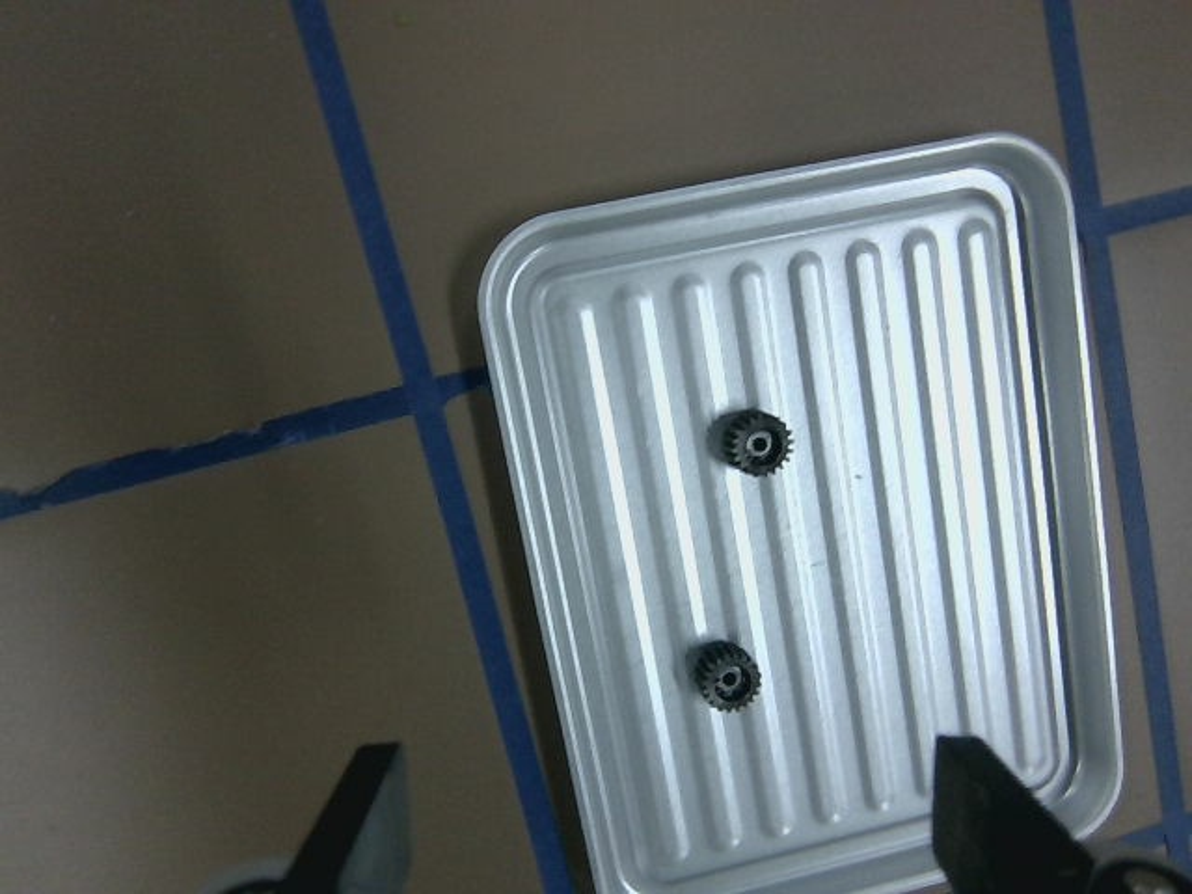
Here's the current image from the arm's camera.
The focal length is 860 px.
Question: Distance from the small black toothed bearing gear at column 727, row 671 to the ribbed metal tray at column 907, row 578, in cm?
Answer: 7.5 centimeters

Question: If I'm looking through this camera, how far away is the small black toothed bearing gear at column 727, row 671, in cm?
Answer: 29.7 centimeters

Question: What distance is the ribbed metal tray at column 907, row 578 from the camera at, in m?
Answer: 0.310 meters

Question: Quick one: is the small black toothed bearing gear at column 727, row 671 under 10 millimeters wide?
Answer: no

